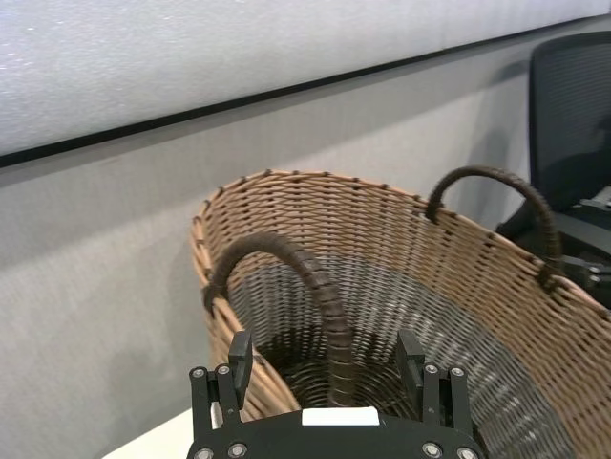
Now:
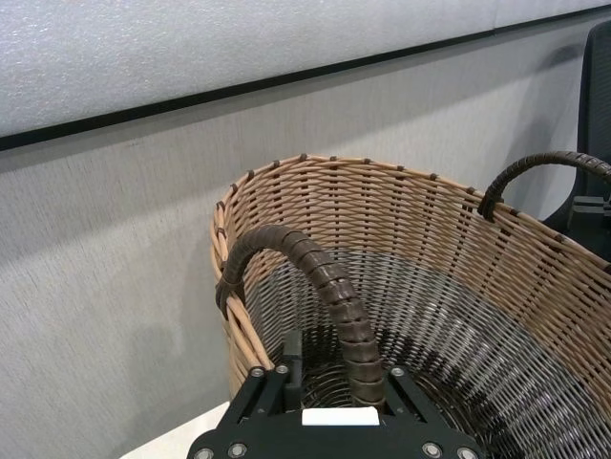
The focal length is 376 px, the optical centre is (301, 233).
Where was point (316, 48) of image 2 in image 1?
[278, 71]
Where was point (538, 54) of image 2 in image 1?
[489, 70]
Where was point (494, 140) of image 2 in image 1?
[453, 149]
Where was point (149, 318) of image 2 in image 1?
[128, 324]
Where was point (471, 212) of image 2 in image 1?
[418, 216]
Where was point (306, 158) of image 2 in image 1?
[271, 173]
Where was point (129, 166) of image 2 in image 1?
[107, 182]
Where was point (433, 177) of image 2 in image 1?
[384, 186]
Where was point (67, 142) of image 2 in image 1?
[49, 161]
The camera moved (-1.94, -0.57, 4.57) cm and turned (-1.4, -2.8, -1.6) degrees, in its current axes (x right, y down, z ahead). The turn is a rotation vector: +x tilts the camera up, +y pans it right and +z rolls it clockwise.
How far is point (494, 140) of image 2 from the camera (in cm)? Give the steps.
Same point in image 1: (453, 149)
Lens distortion: small
Corrected for the turn = (453, 149) rotated by (1.4, 2.8, 1.6) degrees = (478, 142)
Shift in x = 478 - 494 = -16 px
Pixels from centre = 478 - 301 = 177 px
Depth = (focal length * move right - pixels from centre * move ahead) / shift = (376 * (-1.94) - 177 * 4.57) / (-16) = (-729.44 - 808.89) / (-16) = -1538.33 / (-16) = 96.1 cm
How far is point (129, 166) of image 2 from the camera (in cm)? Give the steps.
Same point in image 1: (107, 182)
Lens distortion: small
Corrected for the turn = (107, 182) rotated by (1.4, 2.8, 1.6) degrees = (131, 169)
Shift in y = 169 - 166 = 3 px, too small to triangulate
Depth: about 41.5 cm
